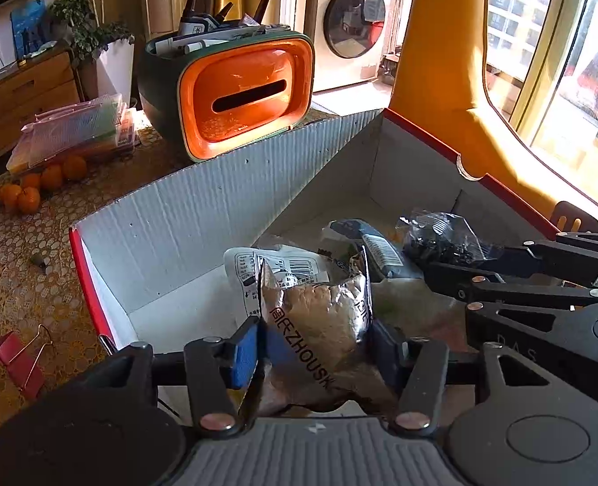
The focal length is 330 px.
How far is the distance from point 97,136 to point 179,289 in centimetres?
26.7

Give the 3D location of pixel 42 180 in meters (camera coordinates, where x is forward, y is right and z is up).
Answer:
(0.342, -0.346, 0.083)

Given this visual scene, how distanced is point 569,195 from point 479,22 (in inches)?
14.42

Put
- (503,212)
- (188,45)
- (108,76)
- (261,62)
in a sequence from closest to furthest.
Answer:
(503,212) → (188,45) → (261,62) → (108,76)

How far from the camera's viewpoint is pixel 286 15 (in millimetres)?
1291

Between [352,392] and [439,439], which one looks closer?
[439,439]

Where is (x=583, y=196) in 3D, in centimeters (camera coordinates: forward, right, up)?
(49.0, 57.7, 9.7)

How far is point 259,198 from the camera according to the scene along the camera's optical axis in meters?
0.27

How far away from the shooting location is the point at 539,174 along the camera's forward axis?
50.3 centimetres

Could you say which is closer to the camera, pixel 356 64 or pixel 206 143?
pixel 206 143

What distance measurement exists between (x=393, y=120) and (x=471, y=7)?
382 mm

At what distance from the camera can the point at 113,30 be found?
1.13 m

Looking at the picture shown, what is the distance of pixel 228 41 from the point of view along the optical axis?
0.977 ft

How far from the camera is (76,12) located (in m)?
1.00

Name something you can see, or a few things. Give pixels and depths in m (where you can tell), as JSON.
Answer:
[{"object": "silver snack packet", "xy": [319, 308], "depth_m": 0.127}, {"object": "open cardboard box", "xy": [213, 210], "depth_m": 0.245}, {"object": "tabletop", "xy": [4, 259]}]

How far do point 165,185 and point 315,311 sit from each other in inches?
5.46

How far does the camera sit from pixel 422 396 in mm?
66

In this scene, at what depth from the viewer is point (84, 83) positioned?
1.21 meters
